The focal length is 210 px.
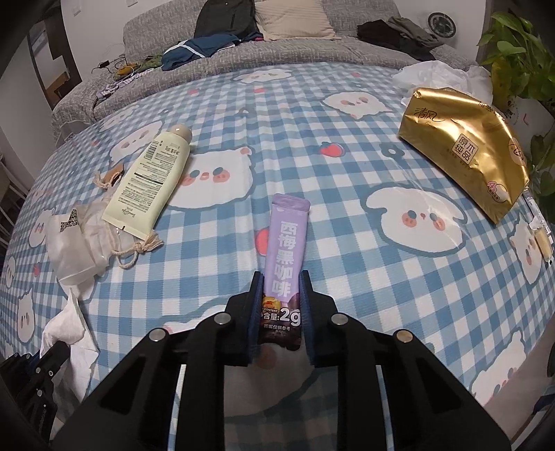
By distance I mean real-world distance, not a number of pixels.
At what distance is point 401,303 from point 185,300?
5.77 inches

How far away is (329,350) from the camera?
6.6 centimetres

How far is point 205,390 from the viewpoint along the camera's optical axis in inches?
1.74

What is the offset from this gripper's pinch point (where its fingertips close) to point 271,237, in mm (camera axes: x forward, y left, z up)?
(9, 9, 29)

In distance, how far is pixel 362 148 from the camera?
0.20 m

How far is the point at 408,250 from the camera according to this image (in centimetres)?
14.1

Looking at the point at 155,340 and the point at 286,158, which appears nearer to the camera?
the point at 155,340

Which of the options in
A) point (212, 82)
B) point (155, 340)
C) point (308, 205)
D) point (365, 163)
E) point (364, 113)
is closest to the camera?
point (155, 340)

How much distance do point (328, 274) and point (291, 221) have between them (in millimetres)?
44

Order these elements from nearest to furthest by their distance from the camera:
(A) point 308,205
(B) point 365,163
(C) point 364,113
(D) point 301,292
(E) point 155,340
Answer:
(E) point 155,340 → (D) point 301,292 → (A) point 308,205 → (B) point 365,163 → (C) point 364,113

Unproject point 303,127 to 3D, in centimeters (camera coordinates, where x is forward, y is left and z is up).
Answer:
(22.4, -2.4, 11.2)

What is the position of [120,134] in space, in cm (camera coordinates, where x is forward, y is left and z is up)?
(27.1, 28.8, 16.2)

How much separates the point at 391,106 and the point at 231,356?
1.155 ft

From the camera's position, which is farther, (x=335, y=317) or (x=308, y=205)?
(x=308, y=205)

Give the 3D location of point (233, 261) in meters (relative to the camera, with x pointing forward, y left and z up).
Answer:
(0.143, 0.034, -0.024)

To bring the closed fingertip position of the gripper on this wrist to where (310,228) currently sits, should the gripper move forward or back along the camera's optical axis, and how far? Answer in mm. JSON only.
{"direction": "forward", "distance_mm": 25}

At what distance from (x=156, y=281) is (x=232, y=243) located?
0.218 feet

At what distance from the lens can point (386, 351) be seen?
6.3 cm

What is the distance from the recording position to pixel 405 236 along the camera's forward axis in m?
0.15

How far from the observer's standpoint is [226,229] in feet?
0.52

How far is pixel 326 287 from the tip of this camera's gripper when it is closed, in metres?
0.03

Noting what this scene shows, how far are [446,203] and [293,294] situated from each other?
0.552 ft

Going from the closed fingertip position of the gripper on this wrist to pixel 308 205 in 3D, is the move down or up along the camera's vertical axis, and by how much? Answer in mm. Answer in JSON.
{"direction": "up", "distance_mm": 52}

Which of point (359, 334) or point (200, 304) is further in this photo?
point (200, 304)

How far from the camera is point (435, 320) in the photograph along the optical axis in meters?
0.11

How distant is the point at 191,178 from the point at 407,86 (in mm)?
347

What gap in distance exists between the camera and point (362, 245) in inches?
5.72
